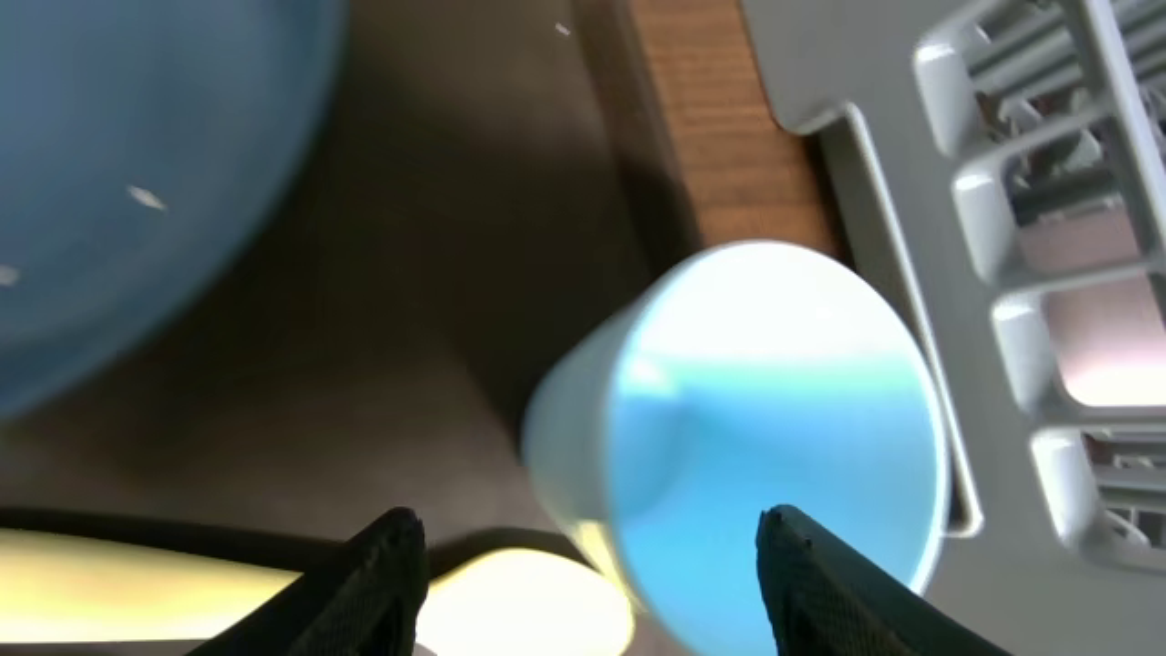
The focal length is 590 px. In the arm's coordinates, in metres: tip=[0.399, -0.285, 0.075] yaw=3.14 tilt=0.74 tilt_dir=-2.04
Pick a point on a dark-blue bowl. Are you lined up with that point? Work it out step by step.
Dark-blue bowl: at (164, 92)
Going straight down, the gripper lands at: (480, 496)
Error right in the picture ≈ -0.085 m
Error up in the picture ≈ 0.102 m
Picture right, in the arm's axes = (cos(yaw), sin(yaw)) = (cos(3.14), sin(3.14)) = (-1.000, 0.002)
Picture up, in the arm's axes = (-sin(yaw), cos(yaw)) = (-0.002, -1.000)
Move = error right × picture right + error up × picture up = -0.085 × (-1.000, 0.002) + 0.102 × (-0.002, -1.000) = (0.085, -0.102) m
Target = tip + move = (0.399, -0.285) + (0.085, -0.102) = (0.484, -0.387) m
Distance to move = √(0.085² + (-0.102)²) = 0.133 m
Lined up (within 0.02 m)? 0.133 ≥ 0.02, so no
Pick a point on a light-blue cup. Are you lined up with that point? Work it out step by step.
Light-blue cup: at (738, 401)
Going straight down, the gripper lands at: (480, 496)
Error right in the picture ≈ 0.057 m
Error up in the picture ≈ 0.025 m
Picture right, in the arm's axes = (cos(yaw), sin(yaw)) = (cos(3.14), sin(3.14)) = (-1.000, 0.002)
Picture up, in the arm's axes = (-sin(yaw), cos(yaw)) = (-0.002, -1.000)
Move = error right × picture right + error up × picture up = 0.057 × (-1.000, 0.002) + 0.025 × (-0.002, -1.000) = (-0.057, -0.025) m
Target = tip + move = (0.399, -0.285) + (-0.057, -0.025) = (0.342, -0.310) m
Distance to move = √((-0.057)² + (-0.025)²) = 0.062 m
Lined up (within 0.02 m)? 0.062 ≥ 0.02, so no
